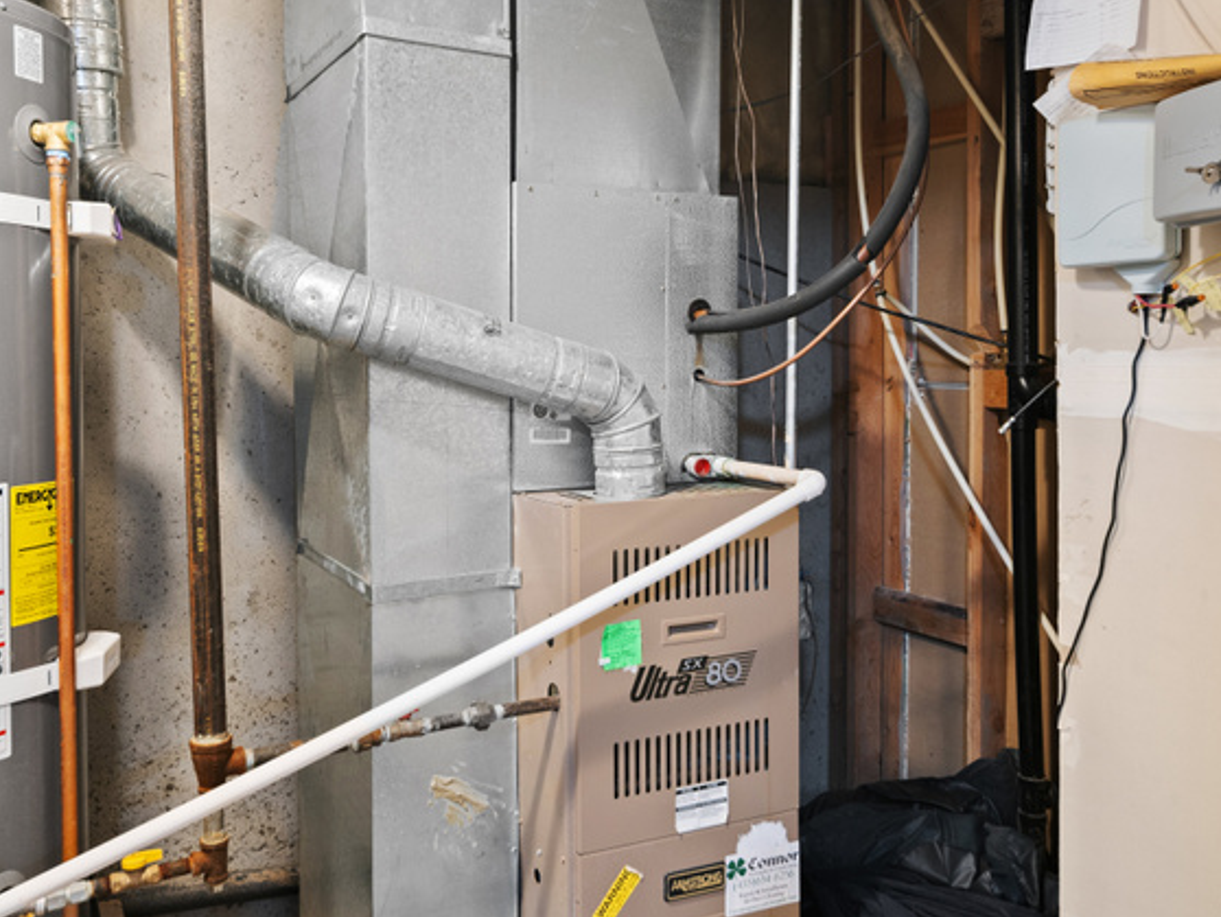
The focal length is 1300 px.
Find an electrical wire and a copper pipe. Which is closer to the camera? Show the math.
Electrical wire: at (902, 357), depth ≈ 279.2 cm
Copper pipe: at (66, 526), depth ≈ 169.0 cm
Depths: 169.0 < 279.2
Closer: copper pipe
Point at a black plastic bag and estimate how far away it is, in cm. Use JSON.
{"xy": [931, 902], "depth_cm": 223.8}
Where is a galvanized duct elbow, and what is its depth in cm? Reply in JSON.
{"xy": [281, 259], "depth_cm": 186.9}
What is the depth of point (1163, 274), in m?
1.66
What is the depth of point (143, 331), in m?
2.34
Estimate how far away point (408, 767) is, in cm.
199.6
